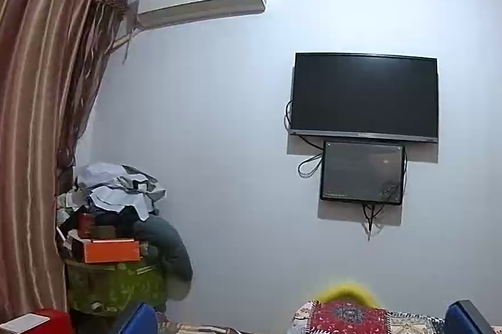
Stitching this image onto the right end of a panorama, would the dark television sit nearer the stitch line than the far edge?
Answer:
no
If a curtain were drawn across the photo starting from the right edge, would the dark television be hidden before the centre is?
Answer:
yes
